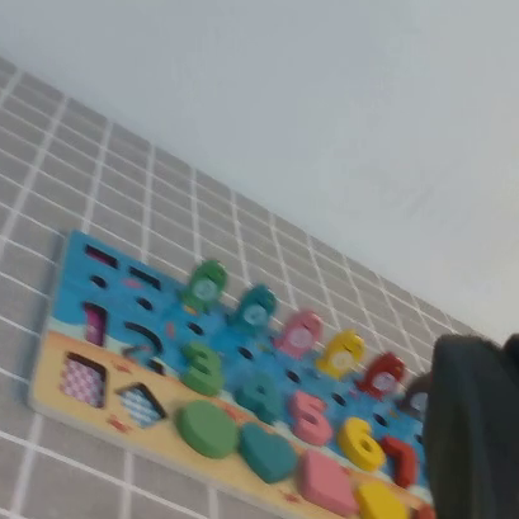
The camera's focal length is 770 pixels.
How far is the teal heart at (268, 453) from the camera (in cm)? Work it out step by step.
Actual size ≈ 3.3 cm
Opposite edges: (242, 427), (289, 474)
Apparent size = √((289 − 242)² + (474 − 427)²) = 66 px
Distance from the camera = focal length × actual size / apparent size = 770 × 3.3 / 66 = 38.5 cm
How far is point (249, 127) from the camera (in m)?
0.76
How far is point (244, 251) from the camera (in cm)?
66.3
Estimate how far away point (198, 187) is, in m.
0.74
